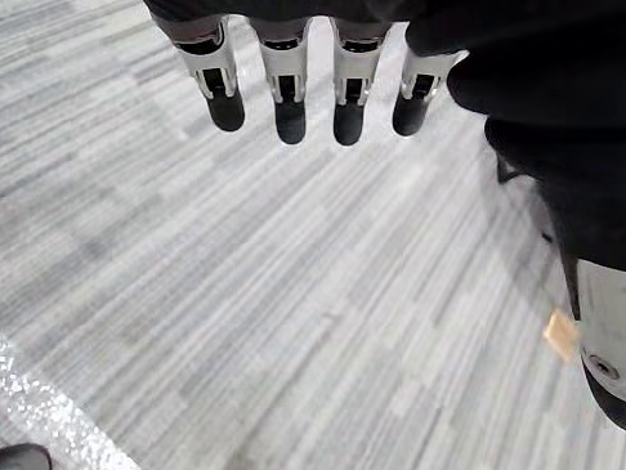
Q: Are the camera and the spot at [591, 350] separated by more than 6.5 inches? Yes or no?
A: No
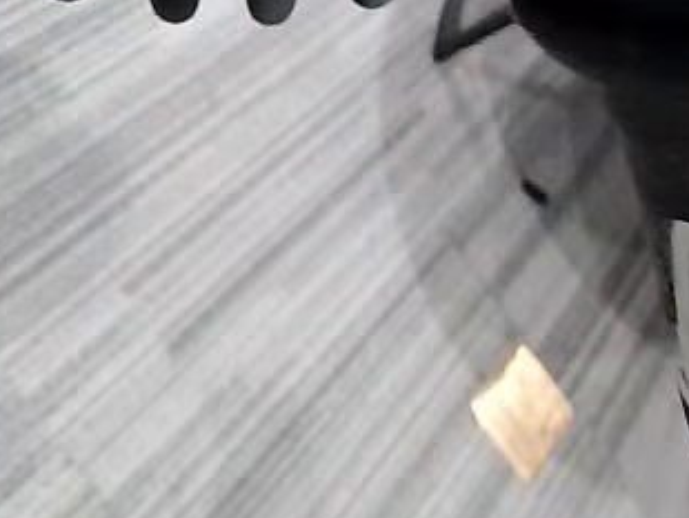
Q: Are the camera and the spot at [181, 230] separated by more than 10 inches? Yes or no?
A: Yes
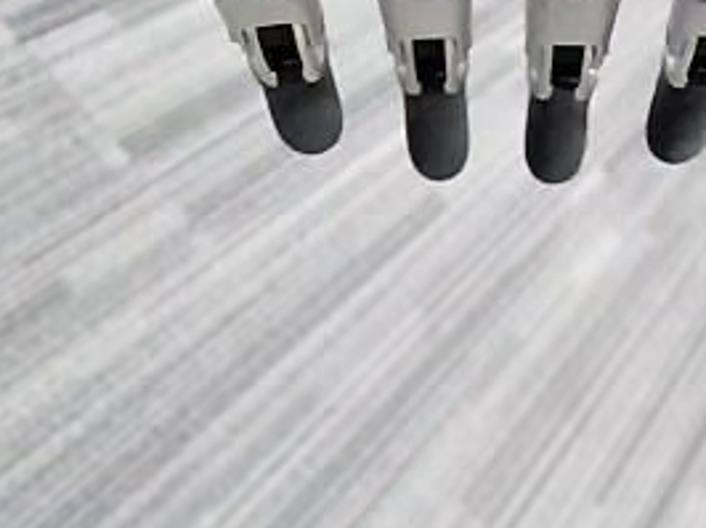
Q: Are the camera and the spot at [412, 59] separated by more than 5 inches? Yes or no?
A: Yes
